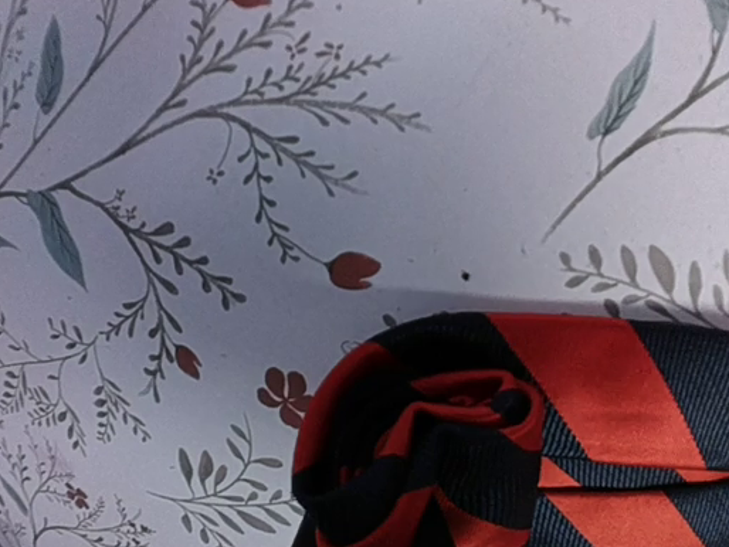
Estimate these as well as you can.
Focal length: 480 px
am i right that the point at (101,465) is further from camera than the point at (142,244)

Yes

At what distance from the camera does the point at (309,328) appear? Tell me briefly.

11.5 centimetres.

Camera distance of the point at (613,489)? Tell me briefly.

Close to 9.8 centimetres.

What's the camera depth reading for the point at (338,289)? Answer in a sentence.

It's 11.1 centimetres away.

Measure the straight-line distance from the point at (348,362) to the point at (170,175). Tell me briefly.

About 6.6 centimetres apart.

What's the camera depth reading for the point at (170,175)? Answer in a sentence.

I'd say 11.7 centimetres.

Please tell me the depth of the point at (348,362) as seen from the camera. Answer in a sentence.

It's roughly 10.2 centimetres from the lens.

